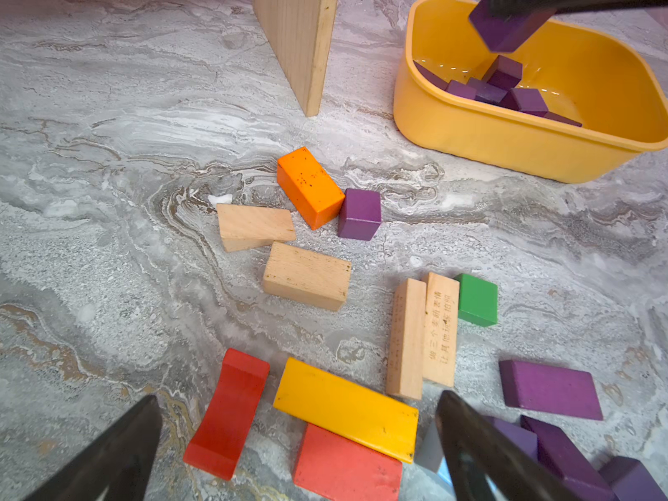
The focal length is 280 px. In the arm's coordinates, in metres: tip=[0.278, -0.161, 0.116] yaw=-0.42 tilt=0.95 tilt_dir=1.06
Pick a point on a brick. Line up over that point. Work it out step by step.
Brick: pixel (510, 26)
Spot straight below the gripper: (283, 402)
Offset right in the picture ≈ 0.122 m
Offset up in the picture ≈ 0.185 m
Picture right, in the arm's axes = (cos(yaw), sin(yaw)) = (cos(-0.42), sin(-0.42)) = (0.913, -0.408)
Picture up, in the arm's axes = (-sin(yaw), cos(yaw)) = (0.408, 0.913)
Move = offset right · picture right + offset up · picture up = 0.122 · (0.913, -0.408) + 0.185 · (0.408, 0.913) = (0.187, 0.119) m
Target = tip + move = (0.278, -0.161) + (0.187, 0.119) = (0.465, -0.042) m
Length of the move = √(0.187² + 0.119²) = 0.222 m
Already lined up (within 0.02 m)? 0.222 ≥ 0.02, so no
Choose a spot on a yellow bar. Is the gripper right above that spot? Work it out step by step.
Yellow bar: pixel (345, 410)
Spot straight below the gripper: (283, 402)
Offset right in the picture ≈ 0.039 m
Offset up in the picture ≈ -0.003 m
Picture right, in the arm's axes = (cos(yaw), sin(yaw)) = (cos(-0.42), sin(-0.42)) = (0.913, -0.408)
Picture up, in the arm's axes = (-sin(yaw), cos(yaw)) = (0.408, 0.913)
Move = offset right · picture right + offset up · picture up = 0.039 · (0.913, -0.408) + (-0.003) · (0.408, 0.913) = (0.034, -0.019) m
Target = tip + move = (0.278, -0.161) + (0.034, -0.019) = (0.312, -0.180) m
Length of the move = √(0.034² + (-0.019)²) = 0.039 m
Lined up (within 0.02 m)? 0.039 ≥ 0.02, so no
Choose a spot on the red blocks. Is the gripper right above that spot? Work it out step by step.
Red blocks: pixel (227, 416)
Spot straight below the gripper: (283, 402)
Offset right in the picture ≈ -0.034 m
Offset up in the picture ≈ -0.007 m
Picture right, in the arm's axes = (cos(yaw), sin(yaw)) = (cos(-0.42), sin(-0.42)) = (0.913, -0.408)
Picture up, in the arm's axes = (-sin(yaw), cos(yaw)) = (0.408, 0.913)
Move = offset right · picture right + offset up · picture up = -0.034 · (0.913, -0.408) + (-0.007) · (0.408, 0.913) = (-0.034, 0.007) m
Target = tip + move = (0.278, -0.161) + (-0.034, 0.007) = (0.244, -0.154) m
Length of the move = √((-0.034)² + 0.007²) = 0.035 m
Lined up (within 0.02 m)? 0.035 ≥ 0.02, so no
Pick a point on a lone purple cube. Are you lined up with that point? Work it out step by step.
Lone purple cube: pixel (359, 213)
Spot straight below the gripper: (283, 402)
Offset right in the picture ≈ 0.056 m
Offset up in the picture ≈ 0.124 m
Picture right, in the arm's axes = (cos(yaw), sin(yaw)) = (cos(-0.42), sin(-0.42)) = (0.913, -0.408)
Picture up, in the arm's axes = (-sin(yaw), cos(yaw)) = (0.408, 0.913)
Move = offset right · picture right + offset up · picture up = 0.056 · (0.913, -0.408) + 0.124 · (0.408, 0.913) = (0.102, 0.090) m
Target = tip + move = (0.278, -0.161) + (0.102, 0.090) = (0.380, -0.071) m
Length of the move = √(0.102² + 0.090²) = 0.136 m
Lined up (within 0.02 m)? 0.136 ≥ 0.02, so no
